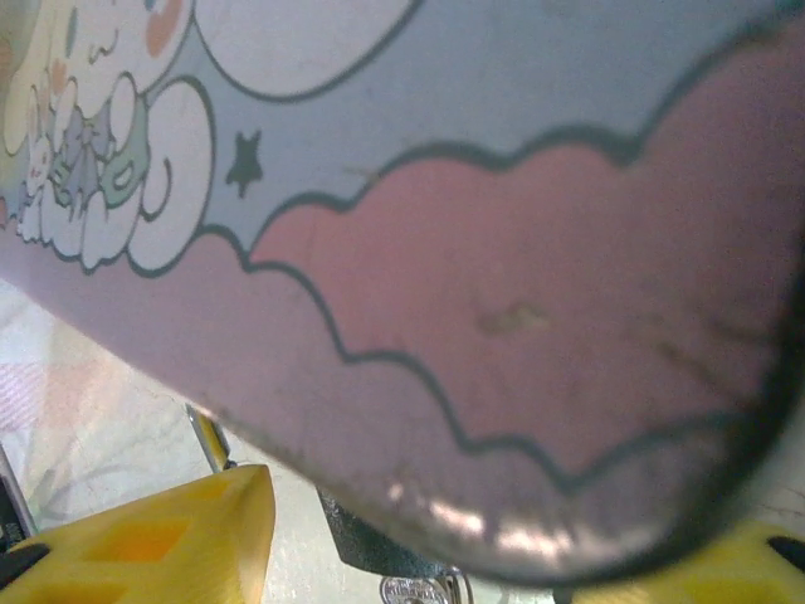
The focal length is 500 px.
Laterally, the thin shiny strip at 206,439 lies away from the gripper tips by 0.072 m to the left.
The depth at the thin shiny strip at 206,439 is 0.182 m.
